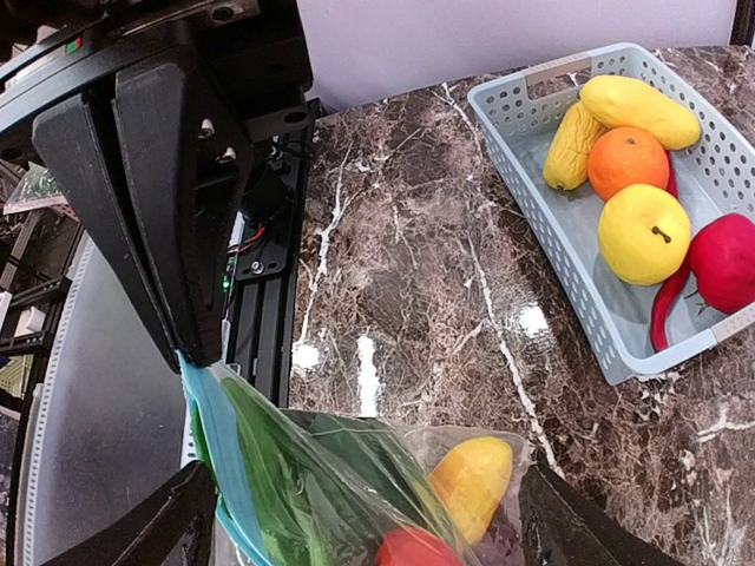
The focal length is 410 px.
Do I correct left or right to get aligned with the yellow apple? Answer: Should be right.
What's the approach-axis offset to the yellow apple from the fingertips? Use centimeters. Answer: 17.4 centimeters or so.
In the gripper's frame of reference, is the yellow apple up or down from the jaws' axis, and how much? Use centimeters. Answer: Target offset 2.0 centimeters up.
